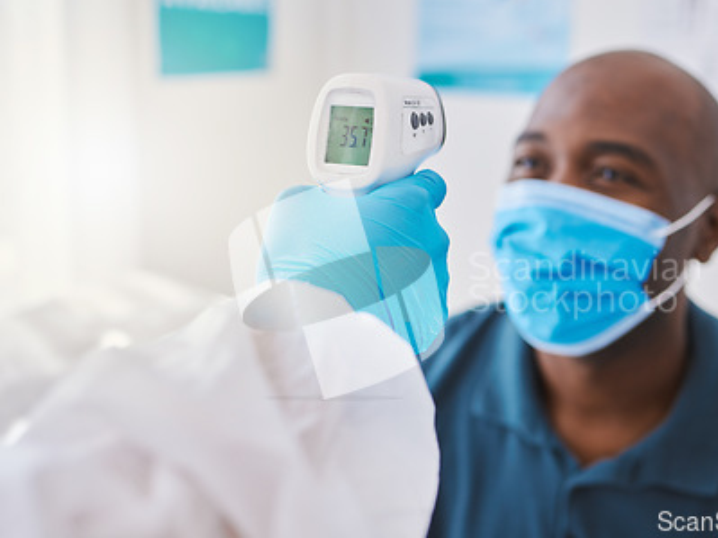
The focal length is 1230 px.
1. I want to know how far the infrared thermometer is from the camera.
59.7 centimetres
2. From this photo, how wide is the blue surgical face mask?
15.2 centimetres
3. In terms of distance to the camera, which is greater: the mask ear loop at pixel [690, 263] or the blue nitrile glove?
the mask ear loop
